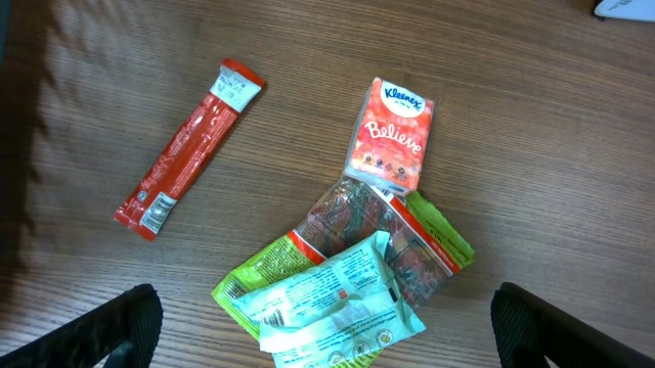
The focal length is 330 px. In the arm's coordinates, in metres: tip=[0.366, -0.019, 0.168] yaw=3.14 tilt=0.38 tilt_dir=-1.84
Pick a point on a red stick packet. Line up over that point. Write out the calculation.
Red stick packet: pixel (141, 214)
Where the gripper would land: (304, 206)
Error right in the image ≈ -0.124 m
Error up in the image ≈ -0.004 m
Image right, in the arm's axes = (cos(yaw), sin(yaw)) = (cos(3.14), sin(3.14)) = (-1.000, 0.002)
Image up, in the arm's axes = (-sin(yaw), cos(yaw)) = (-0.002, -1.000)
Move = error right × image right + error up × image up = -0.124 × (-1.000, 0.002) + (-0.004) × (-0.002, -1.000) = (0.124, 0.004) m
New position = tip + move = (0.366, -0.019) + (0.124, 0.004) = (0.490, -0.015) m
Length of the move = √(0.124² + 0.004²) = 0.124 m
Lined up to begin with (within 0.02 m)? 0.124 ≥ 0.02, so no
